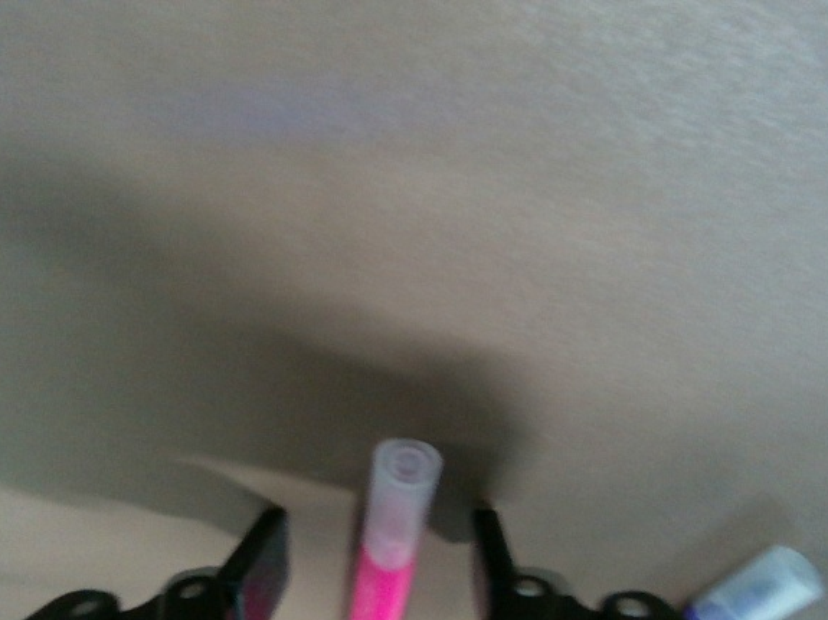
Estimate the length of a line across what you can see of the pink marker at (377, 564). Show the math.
Physical size: about 1.5 cm
Edges: (357, 561), (413, 570)
Size in pixels = sqrt((413 - 357)^2 + (570 - 561)^2) = 57 px
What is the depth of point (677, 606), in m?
0.186
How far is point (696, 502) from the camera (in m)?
0.152
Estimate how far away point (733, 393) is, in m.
0.126
